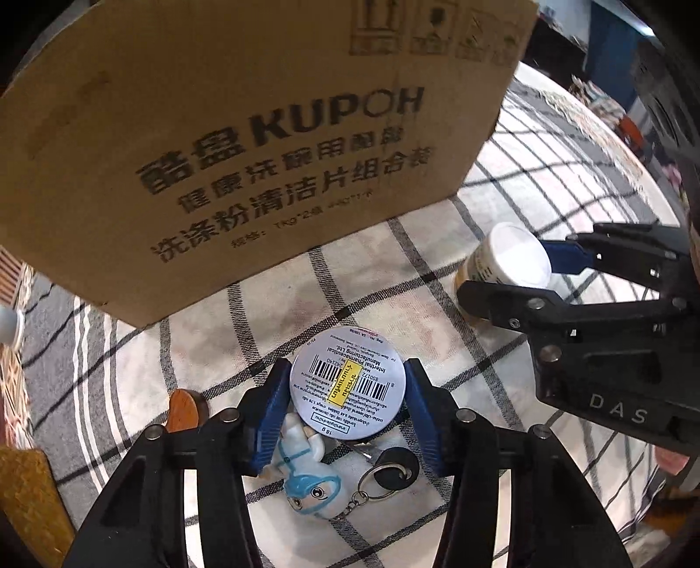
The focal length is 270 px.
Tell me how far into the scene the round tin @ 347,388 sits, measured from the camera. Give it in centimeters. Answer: 10.4
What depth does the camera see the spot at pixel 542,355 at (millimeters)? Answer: 63
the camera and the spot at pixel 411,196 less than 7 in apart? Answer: Yes
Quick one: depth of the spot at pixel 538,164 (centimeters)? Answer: 20.1
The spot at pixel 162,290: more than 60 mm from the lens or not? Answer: Yes
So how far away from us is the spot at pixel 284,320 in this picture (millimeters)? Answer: 137
